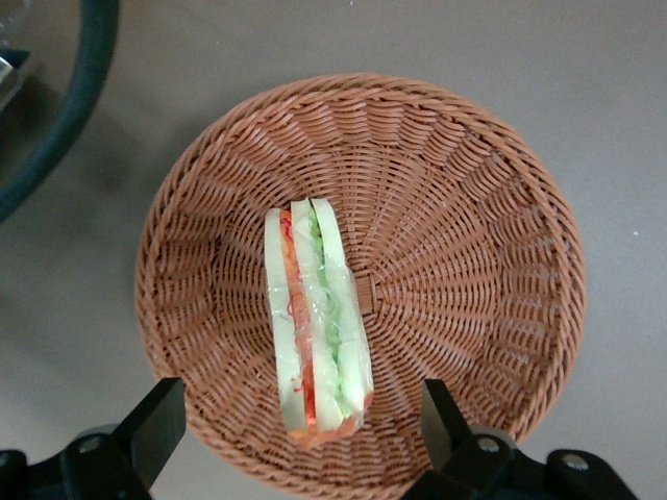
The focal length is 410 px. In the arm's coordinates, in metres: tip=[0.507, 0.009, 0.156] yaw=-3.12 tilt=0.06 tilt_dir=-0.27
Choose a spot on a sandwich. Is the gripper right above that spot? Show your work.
Sandwich: pixel (315, 317)
Spot straight below the gripper: (318, 337)
Gap right in the picture: about -0.003 m
Gap up in the picture: about 0.009 m
Picture right, in the arm's axes = (cos(yaw), sin(yaw)) = (cos(-3.12), sin(-3.12)) = (-1.000, -0.022)
Picture up, in the arm's axes = (-sin(yaw), cos(yaw)) = (0.022, -1.000)
Move = gap right * picture right + gap up * picture up = -0.003 * (-1.000, -0.022) + 0.009 * (0.022, -1.000) = (0.003, -0.009) m
Target = tip + move = (0.507, 0.009) + (0.003, -0.009) = (0.510, 0.000) m
Length of the move = sqrt(0.003^2 + (-0.009)^2) = 0.009 m
Lined up (within 0.02 m)? 0.009 < 0.02, so yes
